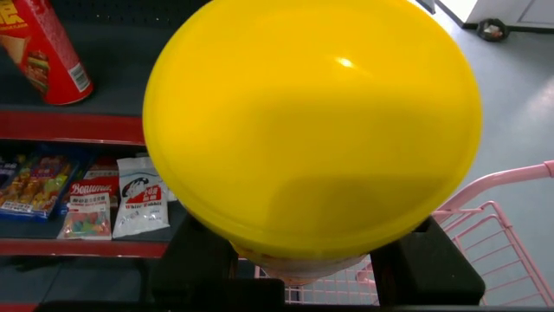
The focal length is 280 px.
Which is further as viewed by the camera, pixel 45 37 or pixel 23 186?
pixel 23 186

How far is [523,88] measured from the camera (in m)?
2.279

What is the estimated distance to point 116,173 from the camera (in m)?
0.785

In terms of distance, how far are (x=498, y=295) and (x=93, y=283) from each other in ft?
5.191

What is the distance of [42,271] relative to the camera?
3.363ft

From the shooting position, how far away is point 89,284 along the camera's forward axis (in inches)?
39.55

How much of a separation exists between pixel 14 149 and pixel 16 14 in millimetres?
744

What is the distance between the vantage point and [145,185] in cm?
75.3

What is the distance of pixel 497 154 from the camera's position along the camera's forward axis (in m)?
1.786

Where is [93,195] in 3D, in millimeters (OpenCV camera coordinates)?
(-469, 99, 732)

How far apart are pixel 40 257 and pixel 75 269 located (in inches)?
5.28

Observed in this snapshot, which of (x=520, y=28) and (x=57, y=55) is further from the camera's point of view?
(x=520, y=28)

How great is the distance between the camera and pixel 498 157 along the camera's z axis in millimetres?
1775

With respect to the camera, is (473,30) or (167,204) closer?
(167,204)

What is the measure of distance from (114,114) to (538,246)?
1.880m

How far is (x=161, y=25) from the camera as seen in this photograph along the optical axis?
1.936 feet

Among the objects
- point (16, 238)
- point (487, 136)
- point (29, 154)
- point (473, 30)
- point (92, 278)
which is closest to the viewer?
point (16, 238)

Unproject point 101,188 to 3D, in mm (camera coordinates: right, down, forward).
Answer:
(-454, 82, 740)

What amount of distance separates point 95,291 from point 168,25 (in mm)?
939

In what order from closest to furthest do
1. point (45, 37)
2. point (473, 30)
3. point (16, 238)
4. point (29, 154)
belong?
1. point (45, 37)
2. point (16, 238)
3. point (29, 154)
4. point (473, 30)

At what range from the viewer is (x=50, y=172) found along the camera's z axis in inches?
30.73

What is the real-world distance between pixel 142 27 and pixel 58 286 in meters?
0.965

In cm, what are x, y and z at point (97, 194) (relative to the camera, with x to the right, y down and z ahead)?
(-46.1, 9.6, 73.3)
